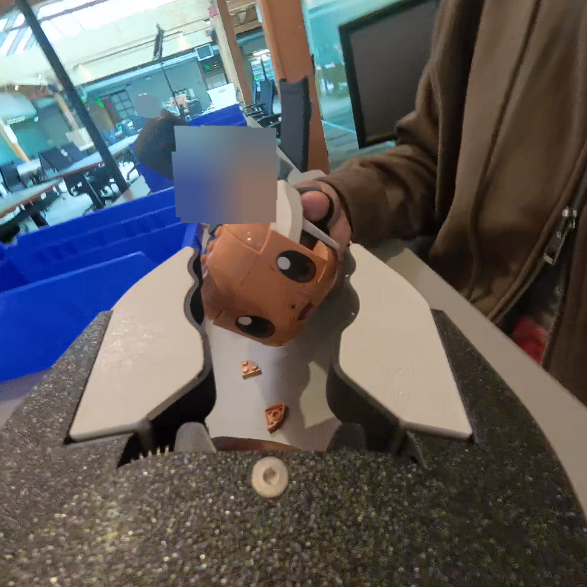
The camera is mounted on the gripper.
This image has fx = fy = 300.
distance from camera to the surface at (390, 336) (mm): 84
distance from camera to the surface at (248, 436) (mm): 217
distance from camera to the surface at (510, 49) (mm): 210
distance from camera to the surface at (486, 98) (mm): 235
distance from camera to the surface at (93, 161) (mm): 3436
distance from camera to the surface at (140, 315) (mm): 86
